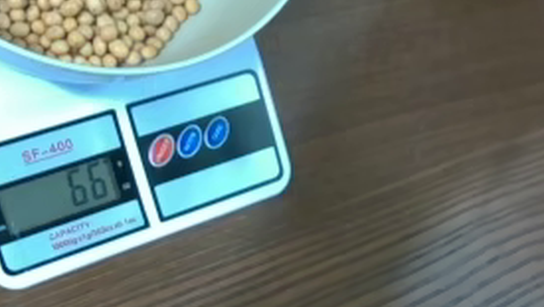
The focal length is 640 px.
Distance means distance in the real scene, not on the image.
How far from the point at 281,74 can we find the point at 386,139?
0.230ft

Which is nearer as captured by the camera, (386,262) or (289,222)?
(289,222)

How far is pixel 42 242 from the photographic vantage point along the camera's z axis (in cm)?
26.3

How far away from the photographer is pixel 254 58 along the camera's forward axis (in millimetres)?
317

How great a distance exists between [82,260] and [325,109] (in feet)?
0.51

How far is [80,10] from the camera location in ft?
0.85

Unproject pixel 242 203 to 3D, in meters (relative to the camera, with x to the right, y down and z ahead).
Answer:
(-0.015, 0.024, 0.311)

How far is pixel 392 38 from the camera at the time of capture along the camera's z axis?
0.38 metres

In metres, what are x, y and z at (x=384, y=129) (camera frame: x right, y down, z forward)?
(0.060, -0.012, 0.370)

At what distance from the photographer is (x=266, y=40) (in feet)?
1.14

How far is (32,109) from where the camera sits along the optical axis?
0.869 ft

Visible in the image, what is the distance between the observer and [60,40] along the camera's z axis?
0.830 ft

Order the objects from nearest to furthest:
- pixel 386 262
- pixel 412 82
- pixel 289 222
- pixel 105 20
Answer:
1. pixel 105 20
2. pixel 289 222
3. pixel 386 262
4. pixel 412 82

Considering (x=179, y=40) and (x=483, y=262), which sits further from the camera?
(x=483, y=262)

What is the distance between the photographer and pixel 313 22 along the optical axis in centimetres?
36.2

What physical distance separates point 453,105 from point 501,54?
0.05 meters

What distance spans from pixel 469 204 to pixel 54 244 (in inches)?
9.34

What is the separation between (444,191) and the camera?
381mm

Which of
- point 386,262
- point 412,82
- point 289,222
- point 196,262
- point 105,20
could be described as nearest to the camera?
point 105,20

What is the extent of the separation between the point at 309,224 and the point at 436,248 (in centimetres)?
7.9

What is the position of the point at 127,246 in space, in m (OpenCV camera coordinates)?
(-0.065, 0.042, 0.282)

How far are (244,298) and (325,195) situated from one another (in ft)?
0.23

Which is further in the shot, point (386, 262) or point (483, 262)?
point (483, 262)
